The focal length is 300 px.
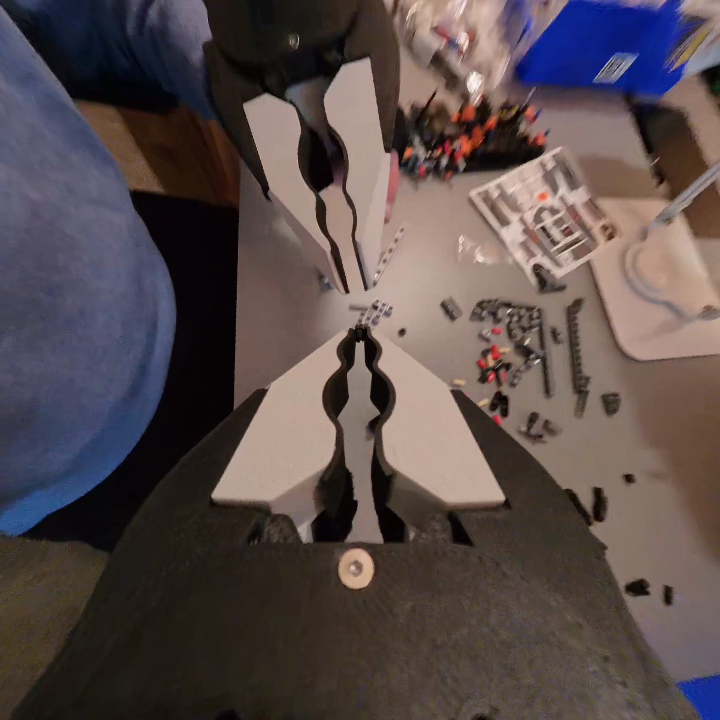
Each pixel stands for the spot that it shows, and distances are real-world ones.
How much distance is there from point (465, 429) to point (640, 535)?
1.216 feet

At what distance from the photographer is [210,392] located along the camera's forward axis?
356 millimetres

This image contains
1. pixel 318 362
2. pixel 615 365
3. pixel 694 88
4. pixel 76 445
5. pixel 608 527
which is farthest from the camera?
pixel 694 88

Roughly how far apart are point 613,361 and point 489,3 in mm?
542

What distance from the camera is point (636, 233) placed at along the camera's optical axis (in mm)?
404

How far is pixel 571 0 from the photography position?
14.17 inches

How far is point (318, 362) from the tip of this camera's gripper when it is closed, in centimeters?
5.1

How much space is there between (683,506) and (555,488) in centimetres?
40.7

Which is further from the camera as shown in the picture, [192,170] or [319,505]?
[192,170]

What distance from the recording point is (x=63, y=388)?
0.221 metres

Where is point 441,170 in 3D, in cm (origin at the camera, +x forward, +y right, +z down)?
(37.7, 10.2, -23.6)

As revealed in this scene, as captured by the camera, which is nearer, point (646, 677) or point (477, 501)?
point (646, 677)

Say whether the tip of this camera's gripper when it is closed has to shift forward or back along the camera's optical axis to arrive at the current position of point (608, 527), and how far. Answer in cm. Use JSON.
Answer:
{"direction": "forward", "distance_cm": 14.7}

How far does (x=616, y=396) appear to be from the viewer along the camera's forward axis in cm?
33.1

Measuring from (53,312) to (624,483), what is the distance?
0.523 meters

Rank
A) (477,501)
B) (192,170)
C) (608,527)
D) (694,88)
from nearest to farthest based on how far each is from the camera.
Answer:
(477,501) < (608,527) < (694,88) < (192,170)

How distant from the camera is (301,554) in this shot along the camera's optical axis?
0.167 feet

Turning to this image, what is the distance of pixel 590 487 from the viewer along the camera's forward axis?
0.308m

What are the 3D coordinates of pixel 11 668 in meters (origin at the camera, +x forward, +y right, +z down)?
(0.760, -0.878, 0.776)

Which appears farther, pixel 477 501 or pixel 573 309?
pixel 573 309

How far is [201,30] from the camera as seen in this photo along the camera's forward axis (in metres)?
0.224

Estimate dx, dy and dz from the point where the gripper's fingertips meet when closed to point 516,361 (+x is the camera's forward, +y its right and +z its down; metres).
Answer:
(0.181, 0.173, 0.017)

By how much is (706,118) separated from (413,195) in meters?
0.556

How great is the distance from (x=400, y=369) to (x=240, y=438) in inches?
2.13

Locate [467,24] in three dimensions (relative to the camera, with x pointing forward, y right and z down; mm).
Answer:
(424, 151, -471)

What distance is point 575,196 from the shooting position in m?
0.402

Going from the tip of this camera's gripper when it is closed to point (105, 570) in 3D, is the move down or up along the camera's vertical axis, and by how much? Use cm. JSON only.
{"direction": "down", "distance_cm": 5.1}
